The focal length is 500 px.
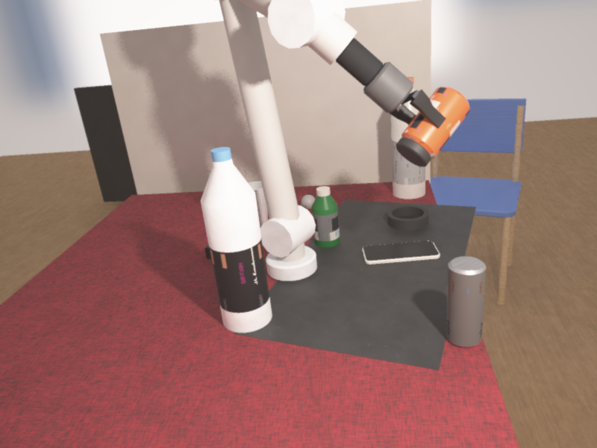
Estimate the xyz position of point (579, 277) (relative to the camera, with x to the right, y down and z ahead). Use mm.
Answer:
(1362, 259, 2441)

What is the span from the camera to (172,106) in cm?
154.6

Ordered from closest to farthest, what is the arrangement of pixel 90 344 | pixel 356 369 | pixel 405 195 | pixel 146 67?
pixel 356 369, pixel 90 344, pixel 405 195, pixel 146 67

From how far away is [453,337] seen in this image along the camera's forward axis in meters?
0.773

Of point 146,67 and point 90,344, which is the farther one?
point 146,67

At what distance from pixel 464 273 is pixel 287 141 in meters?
0.928

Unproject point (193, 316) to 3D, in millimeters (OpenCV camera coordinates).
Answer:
(-193, 170, 929)

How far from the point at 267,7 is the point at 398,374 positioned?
576 millimetres

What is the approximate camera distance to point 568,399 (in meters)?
1.740

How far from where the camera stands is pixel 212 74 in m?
1.491

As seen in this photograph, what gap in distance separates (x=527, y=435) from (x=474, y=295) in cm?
116.4

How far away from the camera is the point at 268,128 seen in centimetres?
92.0

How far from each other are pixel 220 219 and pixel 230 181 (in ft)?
0.205

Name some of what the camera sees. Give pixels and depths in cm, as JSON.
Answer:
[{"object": "phone", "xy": [400, 252], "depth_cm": 106.0}, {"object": "can", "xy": [466, 301], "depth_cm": 73.6}, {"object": "bottle", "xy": [325, 219], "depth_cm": 110.8}]

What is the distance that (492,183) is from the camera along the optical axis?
2.431m

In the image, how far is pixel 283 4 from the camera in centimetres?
69.6

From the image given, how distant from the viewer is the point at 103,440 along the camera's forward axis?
2.204 feet

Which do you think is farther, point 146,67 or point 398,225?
point 146,67
